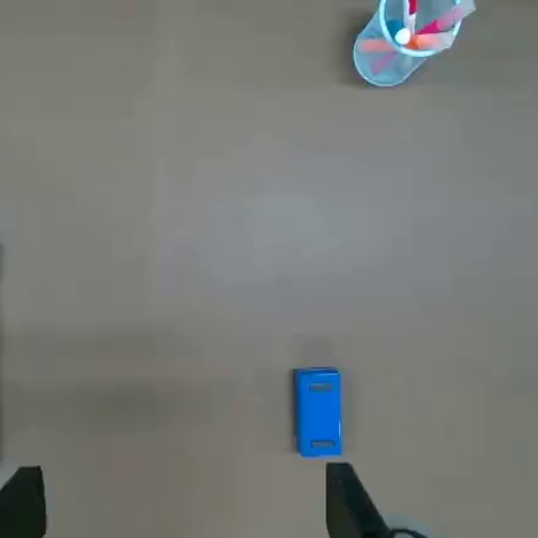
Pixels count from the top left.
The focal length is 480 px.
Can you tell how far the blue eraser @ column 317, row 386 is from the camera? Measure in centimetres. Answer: Around 59.6 cm.
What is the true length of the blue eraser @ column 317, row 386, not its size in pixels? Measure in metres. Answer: around 0.112 m
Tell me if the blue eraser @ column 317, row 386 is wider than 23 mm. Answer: Yes.
